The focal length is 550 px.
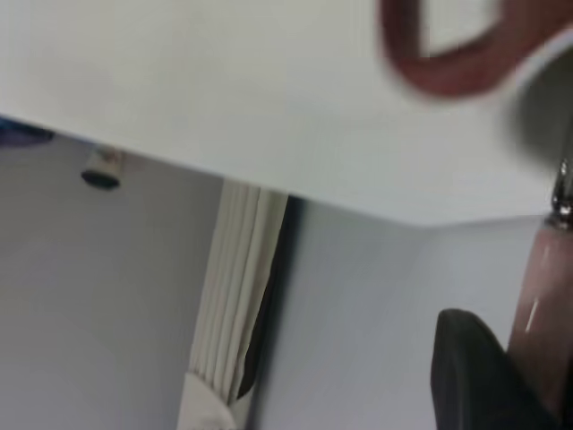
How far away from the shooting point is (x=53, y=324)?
1.25 m

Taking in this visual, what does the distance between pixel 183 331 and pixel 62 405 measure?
0.31m

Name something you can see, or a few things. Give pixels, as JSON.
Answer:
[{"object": "pink handle", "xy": [541, 305]}]

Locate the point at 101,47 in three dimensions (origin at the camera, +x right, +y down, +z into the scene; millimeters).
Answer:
(-122, -112, 355)

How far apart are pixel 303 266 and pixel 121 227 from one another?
1.698 feet

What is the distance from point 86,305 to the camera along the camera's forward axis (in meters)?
1.26

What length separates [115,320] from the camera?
1286 millimetres

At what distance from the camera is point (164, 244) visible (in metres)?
1.32

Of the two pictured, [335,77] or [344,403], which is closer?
[335,77]

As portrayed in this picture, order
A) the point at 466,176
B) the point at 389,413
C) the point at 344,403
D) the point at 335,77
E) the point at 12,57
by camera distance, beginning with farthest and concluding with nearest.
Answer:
the point at 344,403
the point at 389,413
the point at 466,176
the point at 12,57
the point at 335,77

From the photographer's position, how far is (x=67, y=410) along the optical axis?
125.9 cm

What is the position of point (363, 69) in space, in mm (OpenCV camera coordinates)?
(41, -88, 319)

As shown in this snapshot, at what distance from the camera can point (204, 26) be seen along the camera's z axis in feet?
1.00

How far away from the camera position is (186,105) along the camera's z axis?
0.43m

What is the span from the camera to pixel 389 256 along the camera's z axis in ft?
2.50

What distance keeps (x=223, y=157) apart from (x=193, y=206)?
0.81 m

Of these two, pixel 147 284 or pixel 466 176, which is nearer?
pixel 466 176

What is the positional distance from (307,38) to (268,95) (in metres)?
0.09
